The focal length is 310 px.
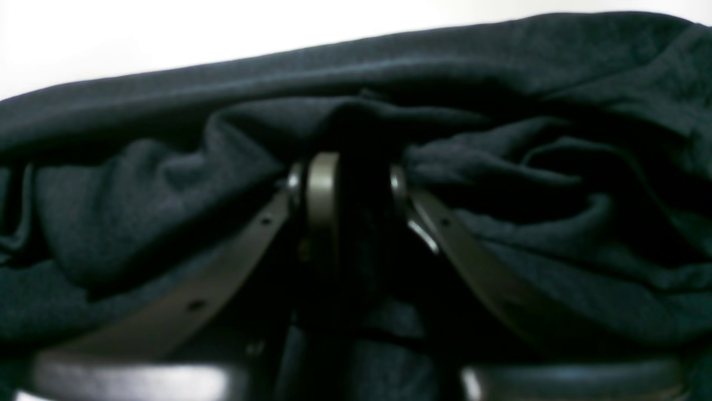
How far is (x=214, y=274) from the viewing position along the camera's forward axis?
0.213ft

